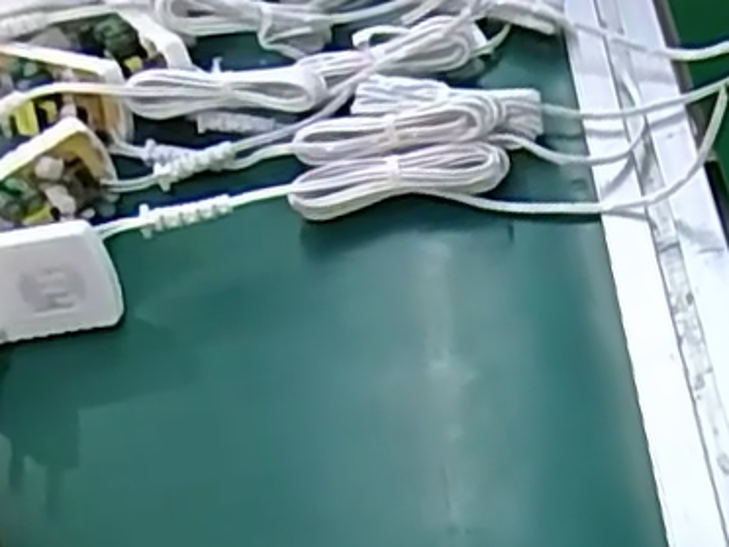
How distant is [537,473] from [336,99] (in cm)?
17.6

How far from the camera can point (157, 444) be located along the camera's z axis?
363 millimetres

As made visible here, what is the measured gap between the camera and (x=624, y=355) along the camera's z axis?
1.144 feet

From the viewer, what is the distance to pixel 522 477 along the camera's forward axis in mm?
327

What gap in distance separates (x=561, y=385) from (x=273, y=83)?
16.3cm

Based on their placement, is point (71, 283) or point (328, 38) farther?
point (328, 38)

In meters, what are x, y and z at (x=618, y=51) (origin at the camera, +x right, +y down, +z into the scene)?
(0.102, -0.090, 0.437)

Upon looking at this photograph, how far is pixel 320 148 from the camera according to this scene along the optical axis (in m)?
0.41

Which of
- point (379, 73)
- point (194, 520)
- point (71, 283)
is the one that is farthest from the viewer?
point (379, 73)

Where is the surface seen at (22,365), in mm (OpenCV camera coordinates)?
(-114, 30, 403)

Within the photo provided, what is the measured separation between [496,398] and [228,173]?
146mm

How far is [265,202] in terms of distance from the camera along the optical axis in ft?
1.30

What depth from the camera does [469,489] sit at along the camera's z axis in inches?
12.87

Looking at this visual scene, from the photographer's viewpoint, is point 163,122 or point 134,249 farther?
point 163,122

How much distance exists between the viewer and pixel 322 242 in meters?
0.41

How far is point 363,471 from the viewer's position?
0.34 m

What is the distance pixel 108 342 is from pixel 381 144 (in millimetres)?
116

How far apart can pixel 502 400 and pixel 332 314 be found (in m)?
0.07

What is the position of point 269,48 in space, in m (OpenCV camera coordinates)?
(-0.039, -0.093, 0.462)

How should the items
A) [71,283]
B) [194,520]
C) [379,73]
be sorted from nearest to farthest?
1. [194,520]
2. [71,283]
3. [379,73]

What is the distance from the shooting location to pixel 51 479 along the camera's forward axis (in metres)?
0.36

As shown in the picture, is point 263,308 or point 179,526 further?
point 263,308

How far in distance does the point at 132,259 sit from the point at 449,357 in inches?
4.65
